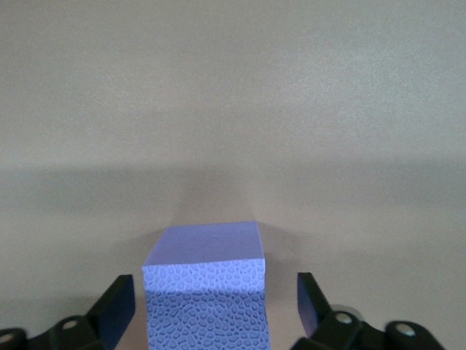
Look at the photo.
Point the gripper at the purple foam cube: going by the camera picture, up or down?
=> Up.
